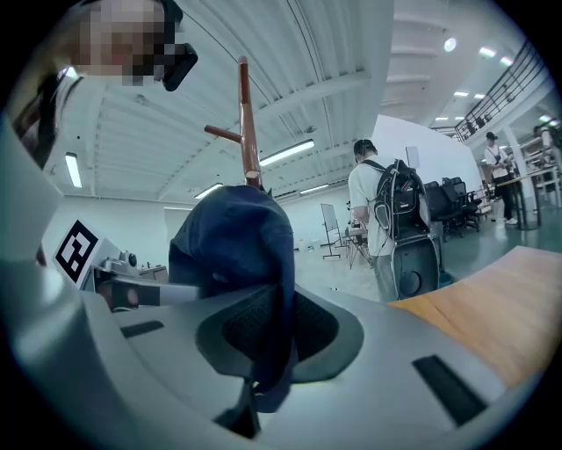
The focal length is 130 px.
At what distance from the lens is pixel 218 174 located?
330.6 centimetres

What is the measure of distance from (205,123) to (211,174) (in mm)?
1729

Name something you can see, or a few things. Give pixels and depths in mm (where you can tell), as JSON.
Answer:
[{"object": "coat rack", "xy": [248, 122], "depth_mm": 249}, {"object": "person", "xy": [361, 186]}, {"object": "cap", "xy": [237, 250]}, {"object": "table", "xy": [505, 299]}]

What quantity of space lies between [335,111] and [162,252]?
5799mm

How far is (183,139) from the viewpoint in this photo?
1.771 meters

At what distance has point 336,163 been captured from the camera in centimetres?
393.4

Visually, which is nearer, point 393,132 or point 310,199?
point 393,132

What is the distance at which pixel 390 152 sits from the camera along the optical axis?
7.317 ft

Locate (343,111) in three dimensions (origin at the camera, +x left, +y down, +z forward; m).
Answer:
(-1.073, -1.940, 1.806)

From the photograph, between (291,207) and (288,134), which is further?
(291,207)

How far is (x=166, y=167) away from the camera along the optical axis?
90.70 inches

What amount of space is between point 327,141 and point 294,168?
1.381 metres

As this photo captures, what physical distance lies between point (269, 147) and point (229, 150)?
2.764 ft

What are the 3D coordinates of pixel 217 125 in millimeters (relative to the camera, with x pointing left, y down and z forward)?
(1052, -1558, 1738)

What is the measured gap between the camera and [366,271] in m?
2.480

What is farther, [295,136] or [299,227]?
[299,227]

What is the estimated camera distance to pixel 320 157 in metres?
3.270

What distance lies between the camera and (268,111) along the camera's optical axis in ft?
5.167
